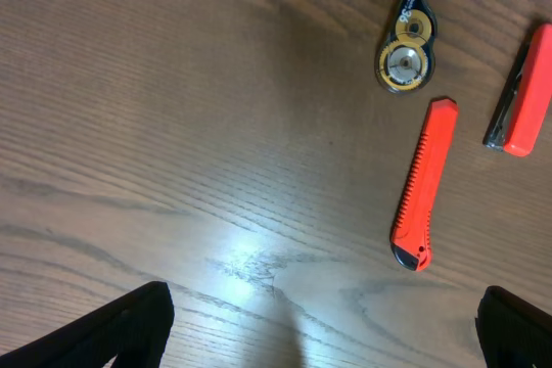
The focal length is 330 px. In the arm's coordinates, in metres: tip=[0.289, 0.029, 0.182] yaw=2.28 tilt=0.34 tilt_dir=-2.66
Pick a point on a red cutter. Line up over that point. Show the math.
Red cutter: at (410, 234)
Where the gripper would land: (303, 195)
Gap right in the image ≈ 0.090 m
Gap up in the image ≈ -0.031 m
Image right, in the arm's axes = (cos(yaw), sin(yaw)) = (cos(2.28), sin(2.28)) = (-0.651, 0.759)
Image up, in the arm's axes = (-sin(yaw), cos(yaw)) = (-0.759, -0.651)
Move = gap right × image right + gap up × image up = 0.090 × (-0.651, 0.759) + (-0.031) × (-0.759, -0.651) = (-0.035, 0.088) m
Target = tip + move = (0.289, 0.029) + (-0.035, 0.088) = (0.254, 0.117) m
Distance to move = √((-0.035)² + 0.088²) = 0.095 m
Lined up before moving (within 0.02 m)? 0.095 ≥ 0.02, so no
